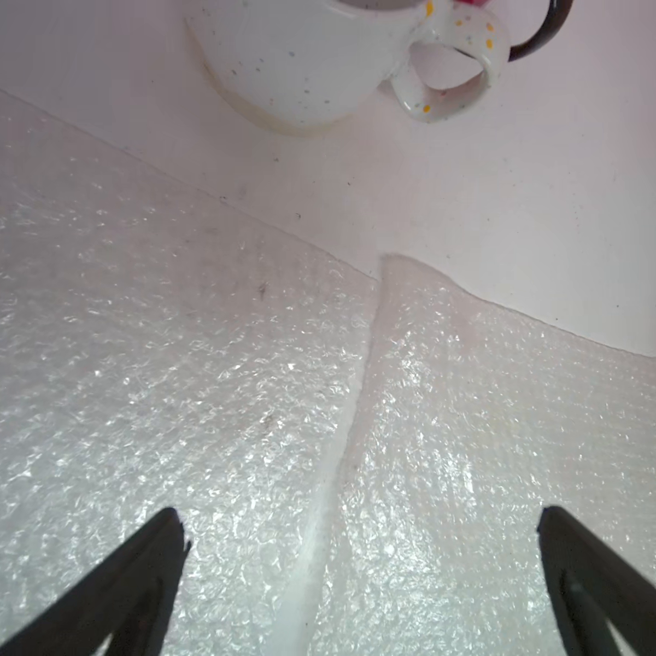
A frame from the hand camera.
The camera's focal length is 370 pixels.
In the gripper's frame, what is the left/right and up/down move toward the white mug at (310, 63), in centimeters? 1.5 cm left and 10.5 cm up
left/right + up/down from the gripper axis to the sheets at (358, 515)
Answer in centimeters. 0.1 cm right and 9.3 cm down
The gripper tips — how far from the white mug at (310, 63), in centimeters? 13.4 cm
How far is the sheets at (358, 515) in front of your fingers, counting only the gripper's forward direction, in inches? 2.9 in
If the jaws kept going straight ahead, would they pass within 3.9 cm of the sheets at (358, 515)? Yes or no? no
